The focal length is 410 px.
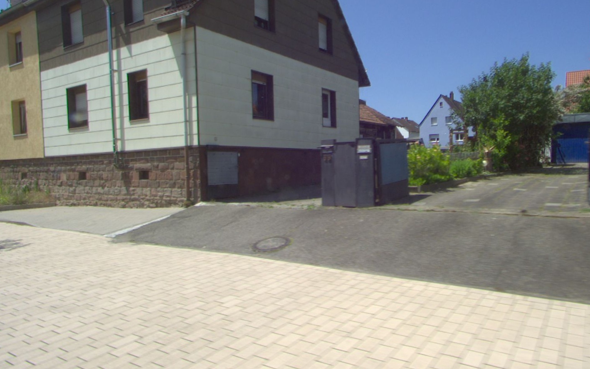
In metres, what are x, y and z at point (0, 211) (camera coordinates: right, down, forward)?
(-9.80, 0.86, 14.56)

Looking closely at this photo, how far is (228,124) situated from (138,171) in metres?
3.42

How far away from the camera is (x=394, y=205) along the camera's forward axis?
8.40m

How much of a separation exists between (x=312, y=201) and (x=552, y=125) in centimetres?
1620

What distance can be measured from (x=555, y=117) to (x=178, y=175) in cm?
1652

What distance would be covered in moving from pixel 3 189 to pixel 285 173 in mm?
11632

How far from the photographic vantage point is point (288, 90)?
14.3 meters

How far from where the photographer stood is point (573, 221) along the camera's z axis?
6025 millimetres

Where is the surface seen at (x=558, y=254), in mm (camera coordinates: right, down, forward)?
(3451, 884, 5095)

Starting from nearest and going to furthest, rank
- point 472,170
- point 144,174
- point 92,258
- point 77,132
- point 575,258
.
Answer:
point 575,258
point 92,258
point 472,170
point 144,174
point 77,132

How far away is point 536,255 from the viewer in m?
5.20

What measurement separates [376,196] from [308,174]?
23.2 ft

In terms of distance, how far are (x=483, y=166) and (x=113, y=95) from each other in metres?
12.3

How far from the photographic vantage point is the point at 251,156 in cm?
1301

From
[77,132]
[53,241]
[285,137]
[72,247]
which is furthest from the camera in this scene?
[77,132]

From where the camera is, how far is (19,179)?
61.6 ft

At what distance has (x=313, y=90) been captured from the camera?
51.1 feet

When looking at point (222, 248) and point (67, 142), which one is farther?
point (67, 142)

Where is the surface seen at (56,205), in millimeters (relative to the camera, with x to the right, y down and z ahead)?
(-9026, 757, 16372)

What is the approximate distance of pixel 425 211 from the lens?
25.1 ft

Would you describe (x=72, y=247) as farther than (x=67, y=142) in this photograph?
No

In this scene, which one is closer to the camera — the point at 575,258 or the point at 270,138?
the point at 575,258

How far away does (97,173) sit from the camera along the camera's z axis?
48.7ft
